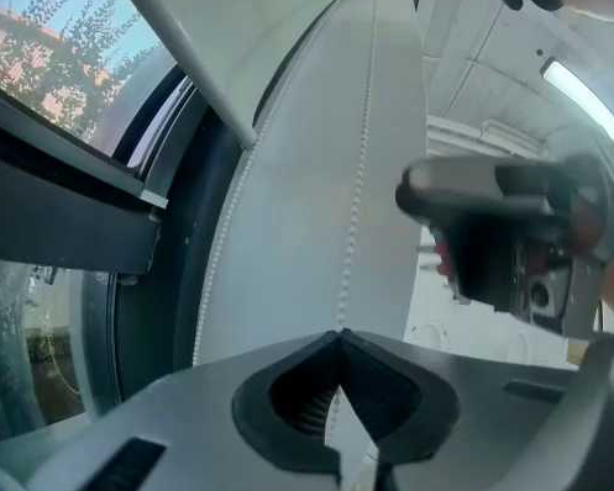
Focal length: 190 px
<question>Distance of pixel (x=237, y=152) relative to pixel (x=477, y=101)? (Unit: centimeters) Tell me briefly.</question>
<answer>Roughly 221.1 cm in a straight line.</answer>
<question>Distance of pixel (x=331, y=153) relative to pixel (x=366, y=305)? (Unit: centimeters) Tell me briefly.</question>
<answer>Roughly 16.9 cm in a straight line.</answer>
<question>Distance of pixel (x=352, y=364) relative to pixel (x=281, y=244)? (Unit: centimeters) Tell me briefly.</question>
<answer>Roughly 13.3 cm in a straight line.</answer>
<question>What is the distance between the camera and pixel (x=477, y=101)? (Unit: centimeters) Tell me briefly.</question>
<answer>Looks like 103.2 cm.</answer>
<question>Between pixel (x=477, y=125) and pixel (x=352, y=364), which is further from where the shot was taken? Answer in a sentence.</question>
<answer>Pixel (x=477, y=125) lies farther out.</answer>
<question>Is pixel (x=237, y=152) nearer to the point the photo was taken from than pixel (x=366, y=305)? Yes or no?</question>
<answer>No.</answer>
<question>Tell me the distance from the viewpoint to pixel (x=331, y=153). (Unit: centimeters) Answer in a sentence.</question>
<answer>It's 20.0 cm away.</answer>
